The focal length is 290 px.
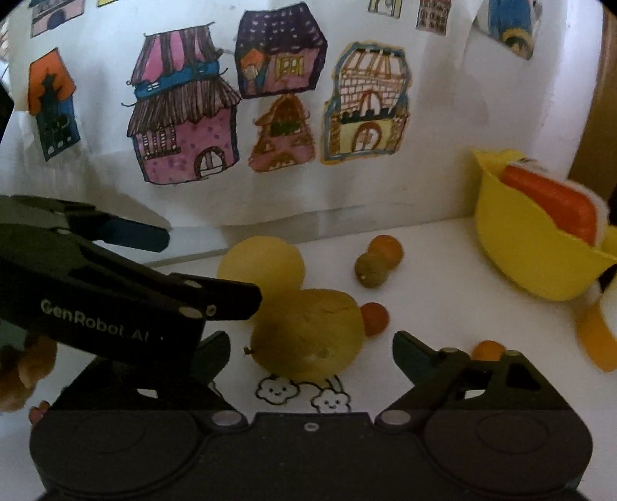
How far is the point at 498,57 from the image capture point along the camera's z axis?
197 mm

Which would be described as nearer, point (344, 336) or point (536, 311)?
point (344, 336)

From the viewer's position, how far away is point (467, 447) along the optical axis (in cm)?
4.2

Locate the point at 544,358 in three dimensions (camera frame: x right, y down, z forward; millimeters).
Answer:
(207, 83, 184)

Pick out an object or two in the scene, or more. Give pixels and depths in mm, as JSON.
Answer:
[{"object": "large brownish-yellow fruit", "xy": [309, 335], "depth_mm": 147}, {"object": "yellow bowl", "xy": [528, 262], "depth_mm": 210}, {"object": "small orange-red fruit", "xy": [375, 317], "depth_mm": 193}, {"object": "orange fruit", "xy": [387, 249], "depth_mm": 241}]

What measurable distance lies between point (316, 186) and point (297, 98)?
0.251 ft

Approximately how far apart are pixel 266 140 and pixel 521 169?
0.283m

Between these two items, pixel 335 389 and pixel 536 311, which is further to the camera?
pixel 536 311

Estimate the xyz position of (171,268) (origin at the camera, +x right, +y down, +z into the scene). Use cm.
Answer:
(-12.3, 0.2, 23.2)

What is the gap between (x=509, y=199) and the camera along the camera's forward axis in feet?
0.646

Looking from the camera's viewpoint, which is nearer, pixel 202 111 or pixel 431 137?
pixel 202 111

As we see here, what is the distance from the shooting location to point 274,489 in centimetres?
3.7

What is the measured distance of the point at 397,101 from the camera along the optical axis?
203mm

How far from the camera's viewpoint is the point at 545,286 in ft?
0.687

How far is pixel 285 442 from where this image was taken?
0.049m

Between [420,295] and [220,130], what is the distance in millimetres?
203

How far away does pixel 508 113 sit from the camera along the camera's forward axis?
0.254 meters

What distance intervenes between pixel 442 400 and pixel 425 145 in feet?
0.814
